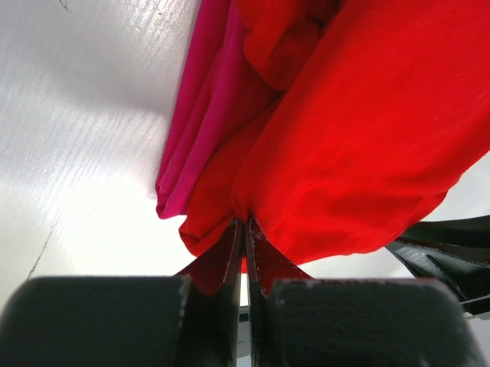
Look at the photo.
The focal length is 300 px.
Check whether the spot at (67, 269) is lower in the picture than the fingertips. Yes
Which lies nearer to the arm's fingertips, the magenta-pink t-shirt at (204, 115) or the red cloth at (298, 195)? The red cloth
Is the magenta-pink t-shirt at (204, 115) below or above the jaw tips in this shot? Above
